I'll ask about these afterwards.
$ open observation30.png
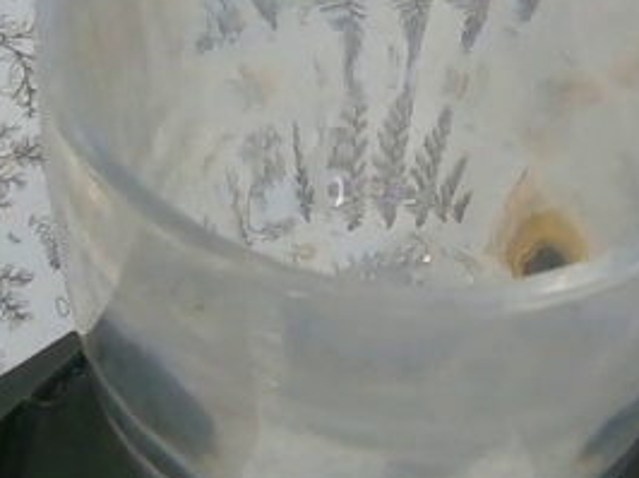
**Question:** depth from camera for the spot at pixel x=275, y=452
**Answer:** 80 millimeters

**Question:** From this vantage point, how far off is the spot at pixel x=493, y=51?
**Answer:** 114 millimeters

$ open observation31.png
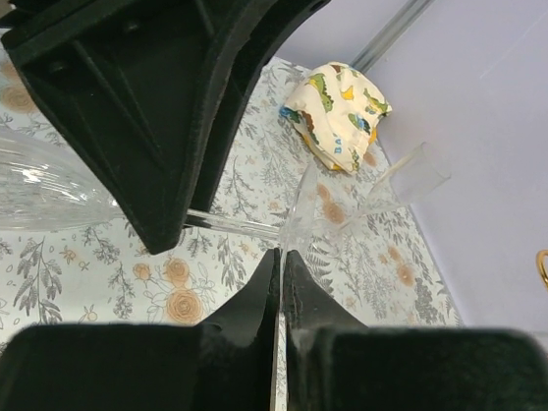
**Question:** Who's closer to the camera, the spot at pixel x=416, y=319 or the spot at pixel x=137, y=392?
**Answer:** the spot at pixel x=137, y=392

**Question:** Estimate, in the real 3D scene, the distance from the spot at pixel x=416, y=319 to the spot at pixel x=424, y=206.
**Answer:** 270 millimeters

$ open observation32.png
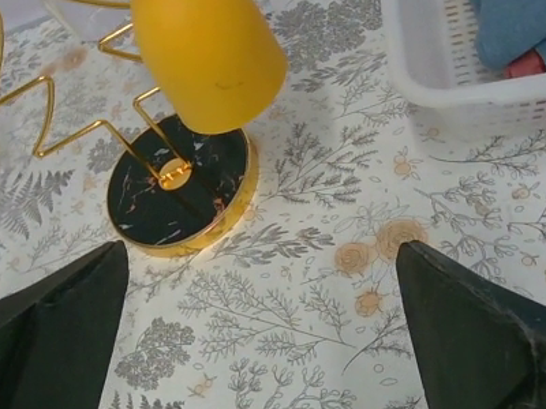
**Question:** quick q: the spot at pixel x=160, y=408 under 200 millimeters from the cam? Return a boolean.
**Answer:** false

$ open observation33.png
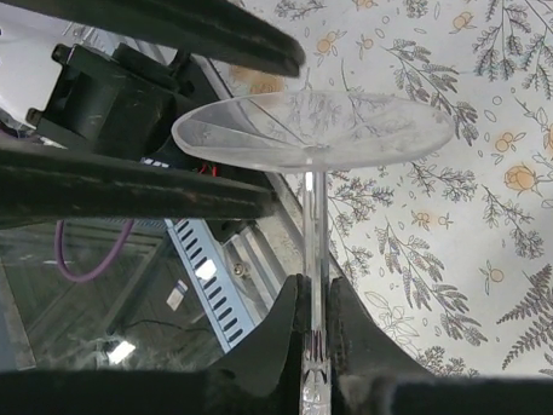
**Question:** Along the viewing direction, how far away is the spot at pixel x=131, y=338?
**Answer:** 491 millimeters

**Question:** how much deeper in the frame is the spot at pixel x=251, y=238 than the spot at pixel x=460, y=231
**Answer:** 102 millimeters

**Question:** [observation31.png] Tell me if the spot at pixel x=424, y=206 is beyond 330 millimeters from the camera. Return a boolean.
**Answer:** true

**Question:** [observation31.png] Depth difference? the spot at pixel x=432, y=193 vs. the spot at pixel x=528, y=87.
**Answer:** 143 millimeters

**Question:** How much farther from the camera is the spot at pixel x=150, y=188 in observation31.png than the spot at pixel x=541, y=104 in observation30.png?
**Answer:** 25 millimeters

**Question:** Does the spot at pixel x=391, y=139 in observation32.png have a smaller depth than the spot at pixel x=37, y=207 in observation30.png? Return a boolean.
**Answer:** false

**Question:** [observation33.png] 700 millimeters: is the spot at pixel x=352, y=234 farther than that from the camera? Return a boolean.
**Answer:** false

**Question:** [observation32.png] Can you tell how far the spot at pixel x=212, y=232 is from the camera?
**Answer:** 469 millimeters

